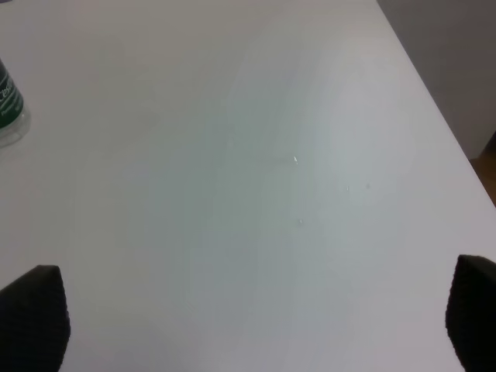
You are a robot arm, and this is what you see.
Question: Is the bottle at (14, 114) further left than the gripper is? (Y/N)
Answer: Y

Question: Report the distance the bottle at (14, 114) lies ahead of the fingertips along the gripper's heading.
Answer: Still 13.5 in.

